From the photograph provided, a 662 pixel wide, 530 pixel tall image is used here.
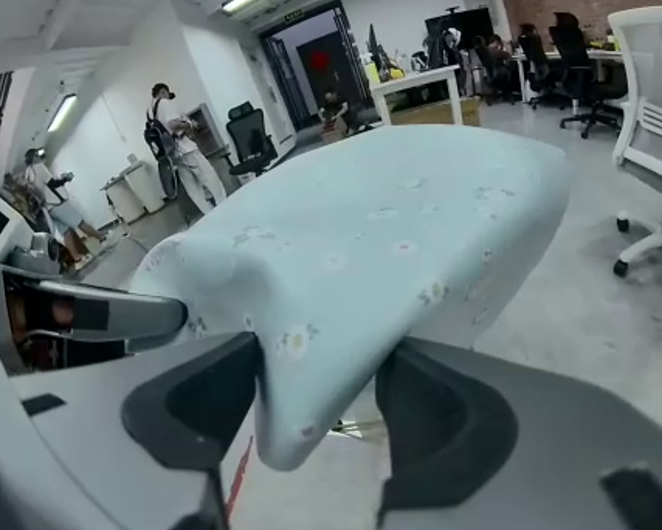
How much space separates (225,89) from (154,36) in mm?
1280

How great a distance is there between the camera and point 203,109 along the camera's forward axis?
2.298 m

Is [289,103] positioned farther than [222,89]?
Yes

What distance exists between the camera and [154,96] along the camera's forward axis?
5.665 ft

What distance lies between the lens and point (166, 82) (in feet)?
6.963

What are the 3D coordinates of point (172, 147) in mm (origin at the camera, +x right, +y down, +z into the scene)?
(-1704, -1209, 1992)

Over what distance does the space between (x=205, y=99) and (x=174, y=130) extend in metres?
0.797

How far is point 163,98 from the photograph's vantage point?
1.746m

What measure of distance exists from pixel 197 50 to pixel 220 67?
0.474 m

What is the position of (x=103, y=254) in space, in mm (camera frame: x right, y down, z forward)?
(-3079, -7, 2401)

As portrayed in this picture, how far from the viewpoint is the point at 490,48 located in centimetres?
238.0

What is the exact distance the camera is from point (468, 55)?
2.975m

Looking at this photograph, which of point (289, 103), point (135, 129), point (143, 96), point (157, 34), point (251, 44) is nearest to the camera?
point (157, 34)

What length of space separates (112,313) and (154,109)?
2.877 m

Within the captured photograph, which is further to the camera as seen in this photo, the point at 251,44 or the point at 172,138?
the point at 251,44

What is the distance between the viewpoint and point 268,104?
3732mm

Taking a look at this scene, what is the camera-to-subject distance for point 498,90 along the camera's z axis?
3006 mm

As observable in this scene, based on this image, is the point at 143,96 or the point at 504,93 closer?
the point at 143,96

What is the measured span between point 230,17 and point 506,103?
5.072 m

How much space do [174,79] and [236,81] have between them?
1.006 m

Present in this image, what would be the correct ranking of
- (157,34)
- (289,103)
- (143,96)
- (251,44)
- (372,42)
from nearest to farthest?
1. (372,42)
2. (157,34)
3. (143,96)
4. (251,44)
5. (289,103)

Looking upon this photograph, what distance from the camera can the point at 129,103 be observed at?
7.607ft

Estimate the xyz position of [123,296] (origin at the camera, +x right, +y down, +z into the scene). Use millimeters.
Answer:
(-126, 25, 115)
